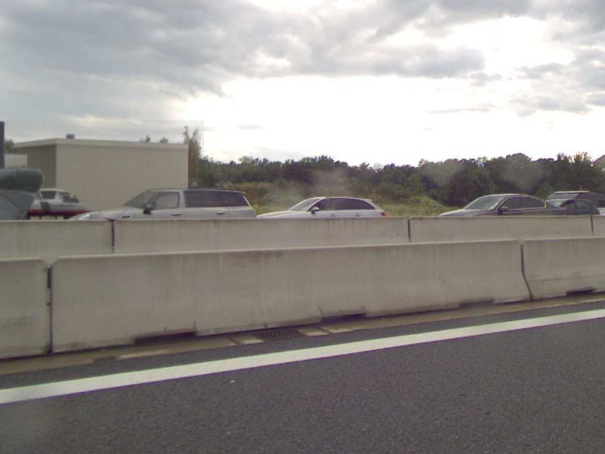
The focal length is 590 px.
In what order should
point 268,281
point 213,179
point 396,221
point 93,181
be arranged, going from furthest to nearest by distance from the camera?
point 213,179
point 93,181
point 396,221
point 268,281

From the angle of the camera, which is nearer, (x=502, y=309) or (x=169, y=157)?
(x=502, y=309)

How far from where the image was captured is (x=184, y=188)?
24412 mm

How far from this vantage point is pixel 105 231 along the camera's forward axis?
10116 mm

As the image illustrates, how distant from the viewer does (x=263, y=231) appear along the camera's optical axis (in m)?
11.3

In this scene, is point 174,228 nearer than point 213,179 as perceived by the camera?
Yes

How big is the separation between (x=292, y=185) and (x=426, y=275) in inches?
2192

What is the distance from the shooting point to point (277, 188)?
203 ft

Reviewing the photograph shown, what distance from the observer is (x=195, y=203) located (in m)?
12.9

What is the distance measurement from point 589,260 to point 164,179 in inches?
721

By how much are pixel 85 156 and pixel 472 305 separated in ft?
61.5

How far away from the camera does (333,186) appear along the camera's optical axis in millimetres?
67179

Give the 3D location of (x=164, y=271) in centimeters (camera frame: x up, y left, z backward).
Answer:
(-42, 137, -610)

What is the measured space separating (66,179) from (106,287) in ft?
59.6

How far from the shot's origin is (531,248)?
833cm

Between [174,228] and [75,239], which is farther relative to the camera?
[174,228]

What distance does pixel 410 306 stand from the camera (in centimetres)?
730

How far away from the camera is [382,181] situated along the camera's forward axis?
71.7 m

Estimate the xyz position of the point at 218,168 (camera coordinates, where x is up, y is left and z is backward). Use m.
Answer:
(4.99, 7.39, -52.81)

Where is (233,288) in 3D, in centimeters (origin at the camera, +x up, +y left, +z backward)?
(-62, 72, -640)

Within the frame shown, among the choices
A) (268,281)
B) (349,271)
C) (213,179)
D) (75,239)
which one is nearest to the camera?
(268,281)

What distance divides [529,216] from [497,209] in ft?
3.62

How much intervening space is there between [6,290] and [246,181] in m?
57.4
